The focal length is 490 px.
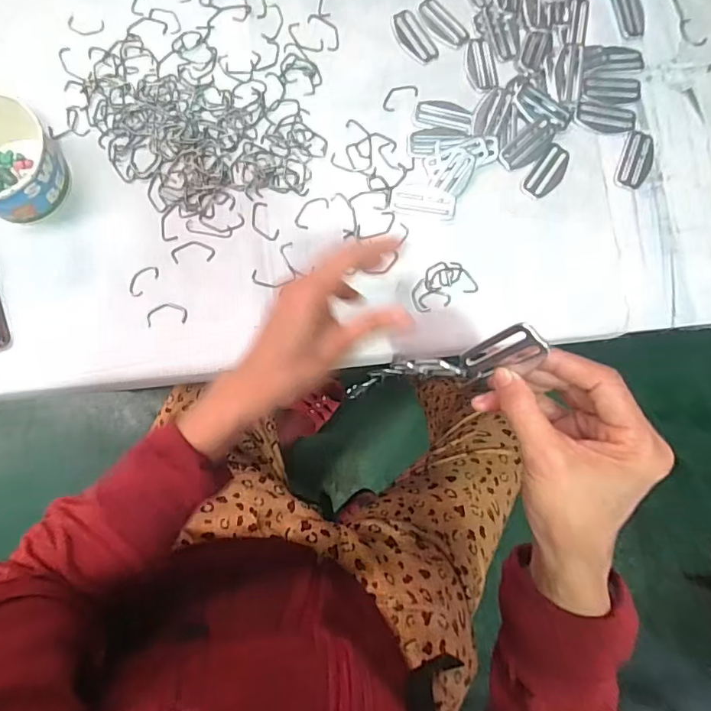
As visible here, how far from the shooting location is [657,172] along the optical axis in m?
0.512

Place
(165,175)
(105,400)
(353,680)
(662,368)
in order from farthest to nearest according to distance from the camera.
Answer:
(662,368) > (105,400) > (165,175) > (353,680)

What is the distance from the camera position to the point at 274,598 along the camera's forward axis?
39.1 cm

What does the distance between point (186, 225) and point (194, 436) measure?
0.218m

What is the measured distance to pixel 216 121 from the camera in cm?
44.2

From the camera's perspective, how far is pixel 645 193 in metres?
0.508

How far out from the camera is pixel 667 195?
0.512 meters

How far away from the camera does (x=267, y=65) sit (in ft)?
1.489

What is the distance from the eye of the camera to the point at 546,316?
477 mm

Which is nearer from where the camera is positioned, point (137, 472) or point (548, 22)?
point (137, 472)

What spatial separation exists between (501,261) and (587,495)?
25.9 centimetres

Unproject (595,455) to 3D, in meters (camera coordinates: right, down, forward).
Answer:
(0.120, 0.049, 0.279)

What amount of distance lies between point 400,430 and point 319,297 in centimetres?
91.9

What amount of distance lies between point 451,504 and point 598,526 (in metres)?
0.333

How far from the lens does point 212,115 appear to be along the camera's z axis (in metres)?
0.441

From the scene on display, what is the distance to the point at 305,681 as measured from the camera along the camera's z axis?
281 mm

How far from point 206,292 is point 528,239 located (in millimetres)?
309

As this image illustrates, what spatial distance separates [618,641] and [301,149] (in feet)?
1.410

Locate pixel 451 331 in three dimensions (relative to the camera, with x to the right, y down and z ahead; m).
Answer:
(0.083, -0.025, 0.466)

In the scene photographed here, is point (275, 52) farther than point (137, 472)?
Yes

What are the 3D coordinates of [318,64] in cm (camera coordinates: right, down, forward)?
(-3.9, -28.8, 46.3)

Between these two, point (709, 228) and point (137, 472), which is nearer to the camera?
point (137, 472)

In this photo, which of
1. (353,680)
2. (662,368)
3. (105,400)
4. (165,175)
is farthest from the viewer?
(662,368)
